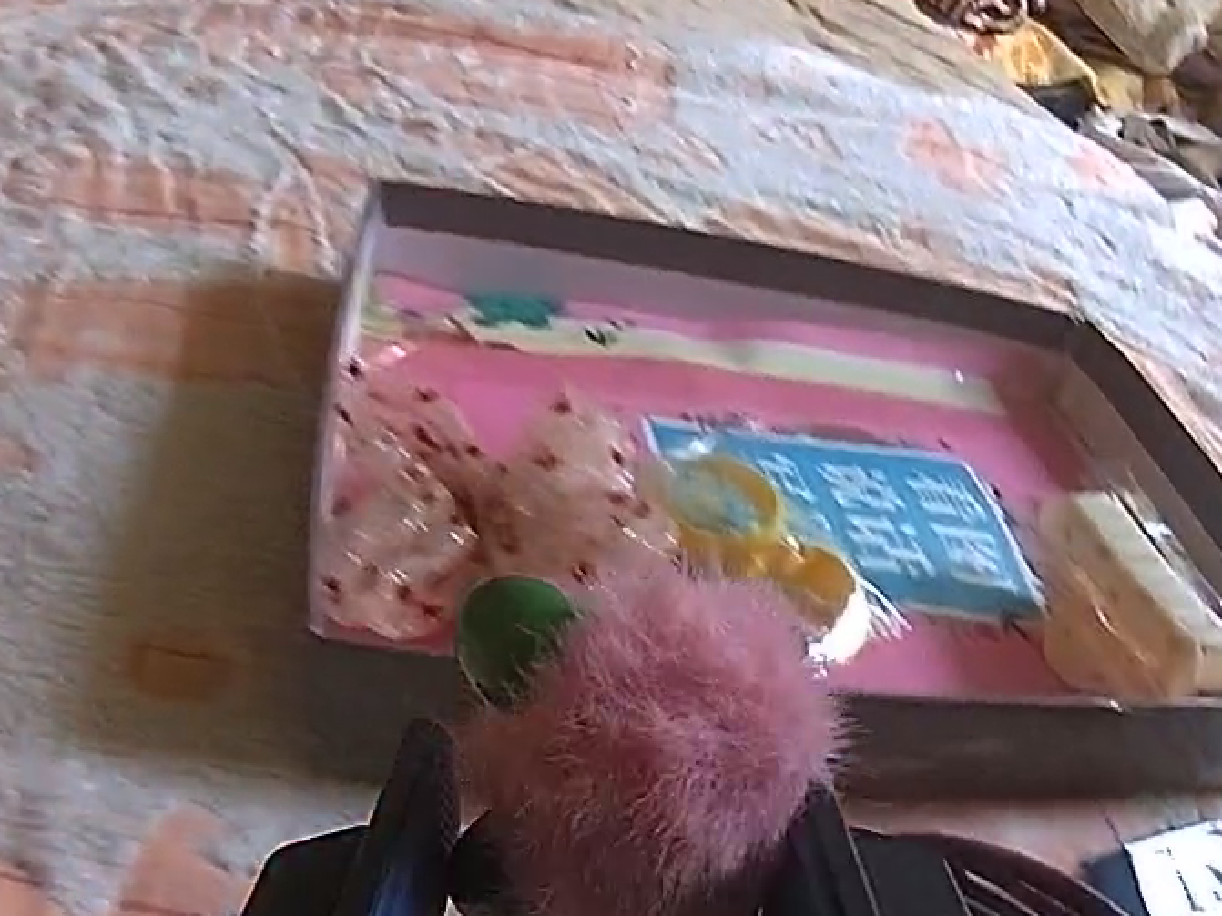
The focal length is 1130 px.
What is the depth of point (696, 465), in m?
0.318
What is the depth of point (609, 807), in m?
0.091
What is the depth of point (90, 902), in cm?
17.8
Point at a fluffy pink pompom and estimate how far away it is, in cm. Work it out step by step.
Location: (656, 758)
Edges: (531, 683), (789, 826)
Size in pixels = sqrt((789 - 531)**2 + (826 - 683)**2) = 295 px
Actual size ~ 2.6 cm
Depth = focal length * actual size / size in pixels = 1130 * 2.6 / 295 = 10.0 cm
